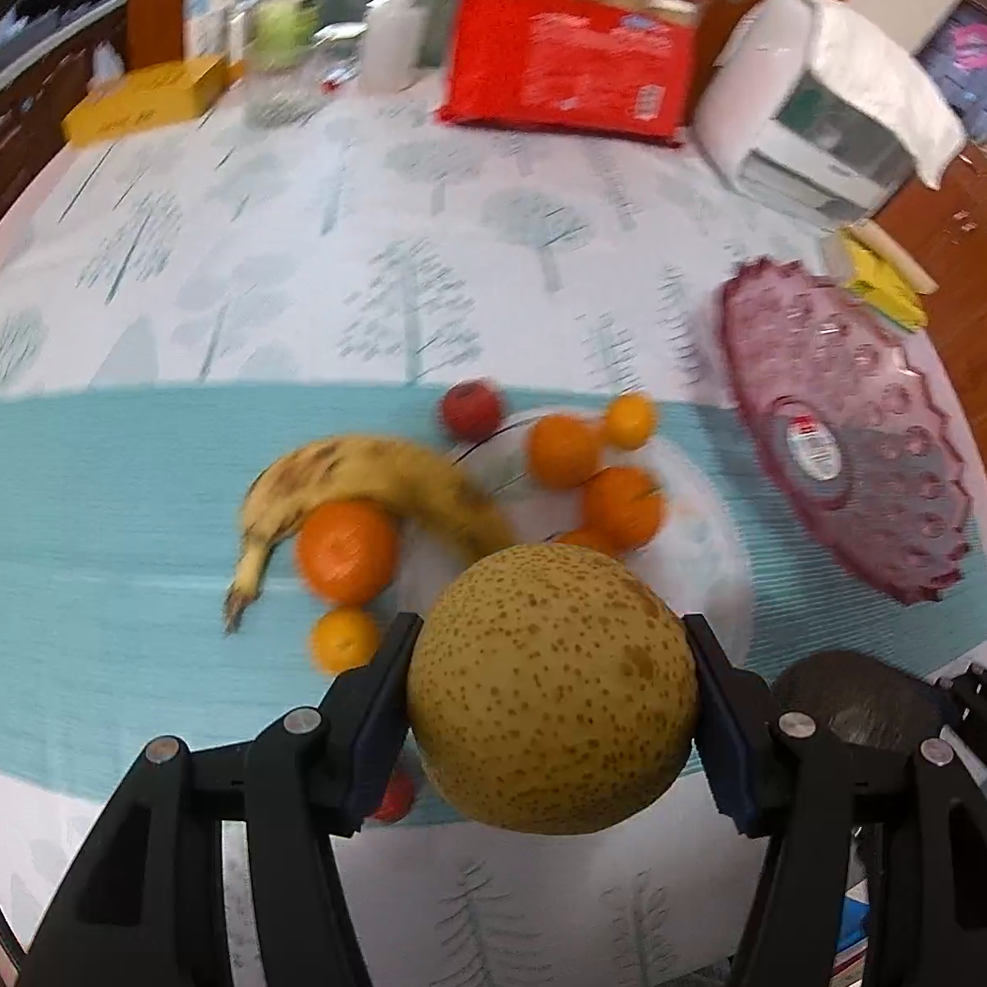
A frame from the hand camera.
hey which is further back, the tree-print tablecloth near 399,269 or the small red fruit near 470,409
tree-print tablecloth
What's the z-distance of the white plate near 711,548 from the camera (cm)? A rough figure will do. Digits only.
29
Could you tell me the width of the small red fruit near 470,409 (cm)? A rough figure will do. Digits only.
3
checking depth order, the spotted banana near 374,475 or the smaller orange near 343,639 nearer the camera?
smaller orange
